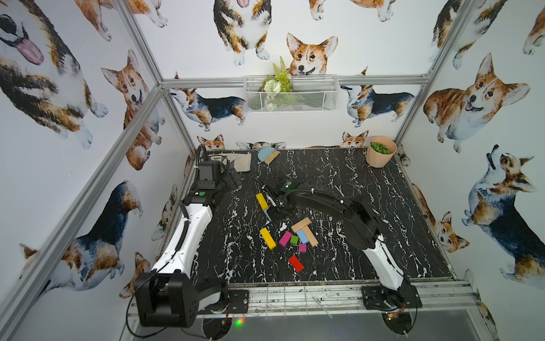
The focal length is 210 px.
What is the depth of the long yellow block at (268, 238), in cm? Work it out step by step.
Physical size ≈ 9.1 cm
Edge pixels: (263, 228), (273, 248)
Apparent size = √((273 − 263)² + (248 − 228)²) = 22 px
Depth = focal length × physical size / apparent size = 210 × 9.1 / 22 = 86.9 cm
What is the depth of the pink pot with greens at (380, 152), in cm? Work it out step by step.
Physical size ≈ 12.8 cm
Edge pixels: (367, 149), (392, 155)
Apparent size = √((392 − 367)² + (155 − 149)²) = 26 px
Depth = focal length × physical size / apparent size = 210 × 12.8 / 26 = 103.4 cm
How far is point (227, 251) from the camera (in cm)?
87.6
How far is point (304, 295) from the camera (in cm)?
76.9
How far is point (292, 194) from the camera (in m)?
0.66
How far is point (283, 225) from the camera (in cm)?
94.4
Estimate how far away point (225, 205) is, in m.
1.01
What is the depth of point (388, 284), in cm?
65.2
